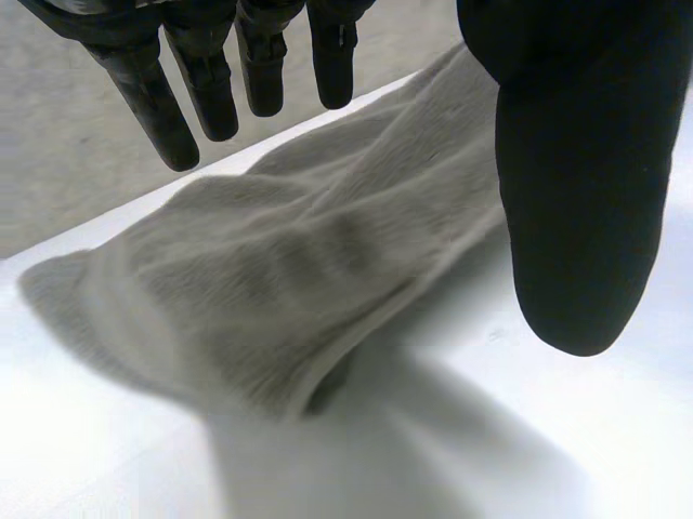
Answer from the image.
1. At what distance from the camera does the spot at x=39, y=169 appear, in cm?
~57.2 cm
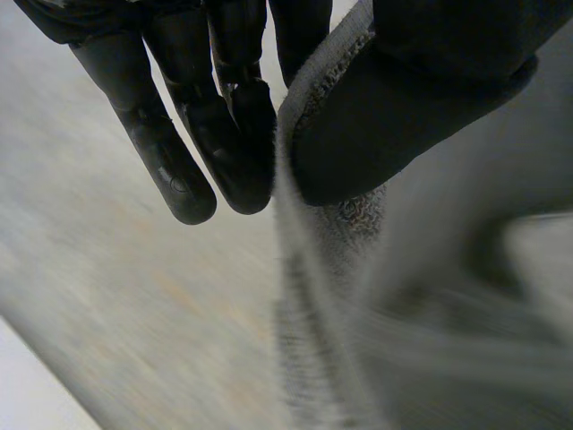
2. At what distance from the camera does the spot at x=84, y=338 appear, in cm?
~59.2 cm
